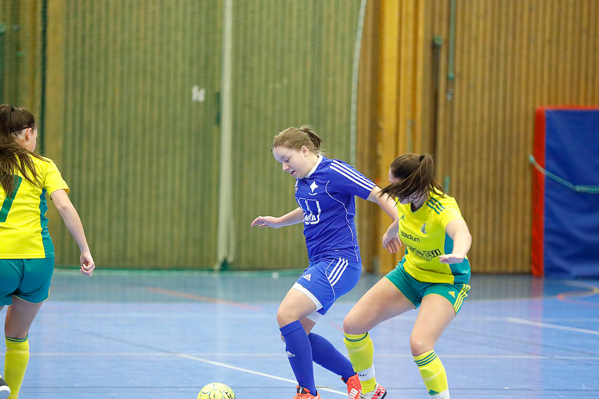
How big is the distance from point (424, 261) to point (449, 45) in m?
21.7

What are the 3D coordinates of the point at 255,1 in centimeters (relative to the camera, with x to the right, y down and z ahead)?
(-69, -307, 2942)

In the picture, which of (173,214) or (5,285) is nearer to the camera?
(5,285)

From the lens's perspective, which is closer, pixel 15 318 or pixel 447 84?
pixel 15 318

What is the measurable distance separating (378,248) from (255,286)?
5.52m

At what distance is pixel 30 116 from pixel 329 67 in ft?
67.2

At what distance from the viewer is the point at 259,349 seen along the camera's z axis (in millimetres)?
15108

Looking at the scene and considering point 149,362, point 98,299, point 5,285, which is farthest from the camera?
point 98,299

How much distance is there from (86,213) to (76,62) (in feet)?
7.50

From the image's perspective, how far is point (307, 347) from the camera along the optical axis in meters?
9.96

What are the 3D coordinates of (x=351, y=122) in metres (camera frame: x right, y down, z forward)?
(0.81, -1.20, 29.64)

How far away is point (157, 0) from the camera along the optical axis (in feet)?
95.4

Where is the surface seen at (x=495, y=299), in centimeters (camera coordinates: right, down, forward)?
(245, 125, 2361)

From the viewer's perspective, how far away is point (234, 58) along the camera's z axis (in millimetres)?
29350

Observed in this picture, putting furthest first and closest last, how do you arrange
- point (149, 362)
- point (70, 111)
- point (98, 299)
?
point (70, 111) > point (98, 299) > point (149, 362)

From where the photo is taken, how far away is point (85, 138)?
2875 centimetres

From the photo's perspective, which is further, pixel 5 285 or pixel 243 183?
pixel 243 183

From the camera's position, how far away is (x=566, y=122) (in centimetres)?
3074

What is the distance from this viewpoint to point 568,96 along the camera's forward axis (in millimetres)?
31590

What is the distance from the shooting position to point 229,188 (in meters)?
29.0

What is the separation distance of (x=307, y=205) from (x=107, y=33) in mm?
18733

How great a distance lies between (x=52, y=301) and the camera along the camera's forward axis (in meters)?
21.1

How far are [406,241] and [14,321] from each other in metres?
2.02
